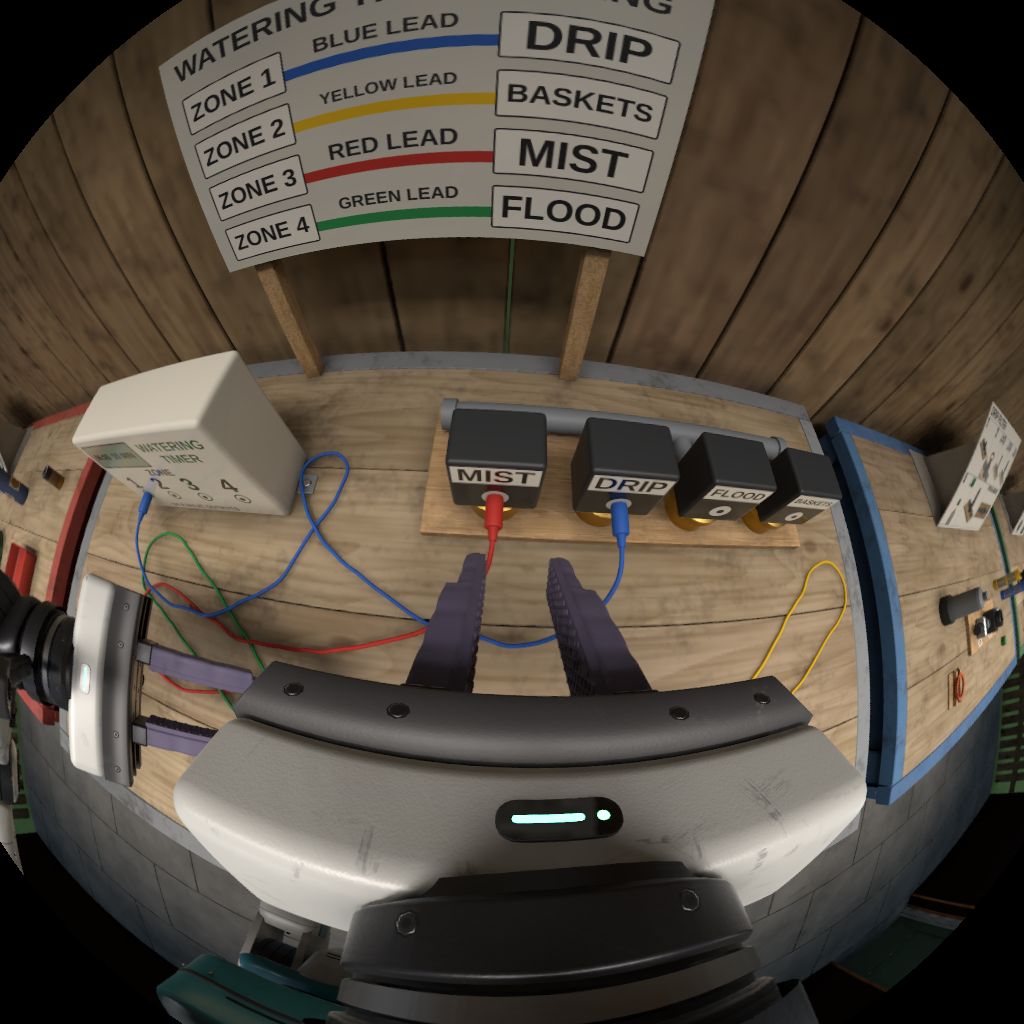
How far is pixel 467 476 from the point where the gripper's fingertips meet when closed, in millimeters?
87

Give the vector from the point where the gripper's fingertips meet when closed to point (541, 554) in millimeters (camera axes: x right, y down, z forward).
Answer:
(25, 4, 139)

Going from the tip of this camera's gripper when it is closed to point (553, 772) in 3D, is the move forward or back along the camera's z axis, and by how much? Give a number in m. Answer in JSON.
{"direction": "back", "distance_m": 0.155}

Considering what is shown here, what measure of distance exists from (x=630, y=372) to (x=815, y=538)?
1.114 ft

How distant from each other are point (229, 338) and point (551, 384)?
0.52m

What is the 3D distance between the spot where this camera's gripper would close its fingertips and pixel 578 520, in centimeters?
15.7

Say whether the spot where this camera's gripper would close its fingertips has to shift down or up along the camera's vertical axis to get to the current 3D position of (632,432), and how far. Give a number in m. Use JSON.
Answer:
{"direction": "up", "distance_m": 0.095}

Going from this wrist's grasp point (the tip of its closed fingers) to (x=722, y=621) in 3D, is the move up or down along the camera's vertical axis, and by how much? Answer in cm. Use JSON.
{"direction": "down", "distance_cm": 7.7}

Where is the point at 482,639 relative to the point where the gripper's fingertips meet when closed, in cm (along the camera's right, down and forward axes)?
(-2.7, 7.1, 8.9)

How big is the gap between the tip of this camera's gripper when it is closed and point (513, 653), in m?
0.13

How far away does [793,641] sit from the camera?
12.34 inches

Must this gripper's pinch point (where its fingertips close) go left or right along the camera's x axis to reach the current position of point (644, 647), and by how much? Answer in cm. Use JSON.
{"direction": "right", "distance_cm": 12.1}

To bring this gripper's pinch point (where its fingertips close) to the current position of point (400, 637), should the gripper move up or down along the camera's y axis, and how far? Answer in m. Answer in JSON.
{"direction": "down", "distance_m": 0.063}

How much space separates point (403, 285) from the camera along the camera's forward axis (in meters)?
0.38

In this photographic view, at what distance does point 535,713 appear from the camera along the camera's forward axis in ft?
0.22

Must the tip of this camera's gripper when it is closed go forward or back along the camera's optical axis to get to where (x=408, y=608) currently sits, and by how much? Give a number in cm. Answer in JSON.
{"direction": "forward", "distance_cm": 11.1}

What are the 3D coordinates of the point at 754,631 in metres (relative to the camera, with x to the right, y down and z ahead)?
(0.259, 0.128, 0.319)

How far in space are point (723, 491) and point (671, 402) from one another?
222mm

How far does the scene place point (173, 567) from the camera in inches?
12.07

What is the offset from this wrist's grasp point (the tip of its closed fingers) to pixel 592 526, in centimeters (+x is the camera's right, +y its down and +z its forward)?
(7.4, -2.2, 14.0)
